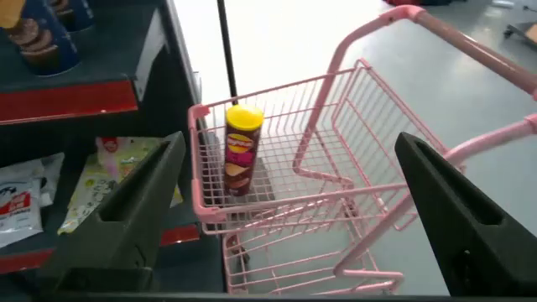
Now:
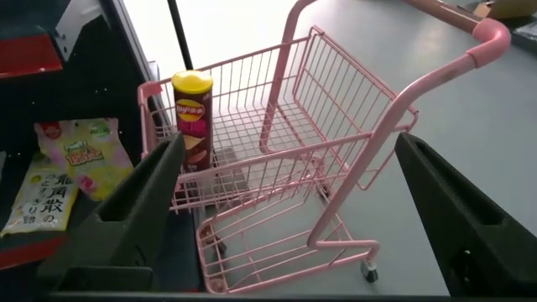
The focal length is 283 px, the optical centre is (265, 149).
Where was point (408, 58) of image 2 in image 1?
[450, 79]
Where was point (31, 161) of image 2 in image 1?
[85, 164]
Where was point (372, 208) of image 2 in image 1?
[399, 236]
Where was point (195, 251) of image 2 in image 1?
[221, 259]
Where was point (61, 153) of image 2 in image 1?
[116, 166]
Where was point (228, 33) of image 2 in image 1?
[267, 41]
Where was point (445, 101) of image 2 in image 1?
[487, 129]
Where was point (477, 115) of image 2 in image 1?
[522, 147]
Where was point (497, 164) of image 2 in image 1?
out of view
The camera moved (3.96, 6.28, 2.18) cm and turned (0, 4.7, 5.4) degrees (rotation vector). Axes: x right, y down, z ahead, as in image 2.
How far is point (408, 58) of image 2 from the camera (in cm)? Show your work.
Same point in image 1: (450, 79)
Lens distortion: small
With the camera's turn undone = (450, 79) rotated by (0, -4.7, -5.4) degrees = (412, 67)
Parallax in y = 67 - 58 = 9 px, too small to triangulate
Depth ≈ 221.6 cm
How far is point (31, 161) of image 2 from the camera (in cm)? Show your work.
Same point in image 1: (85, 164)
Lens distortion: small
With the camera's turn undone = (85, 164) rotated by (0, -4.7, -5.4) degrees = (53, 184)
Parallax in y = 184 - 161 = 23 px
Pixels from centre = 184 - 149 = 35 px
Depth = (focal length · move down - pixels from centre · move ahead) / parallax = (283 · 6.28 - 35 · 2.18) / 23 = (1777.24 - 76.3) / 23 = 1700.94 / 23 = 74.0 cm
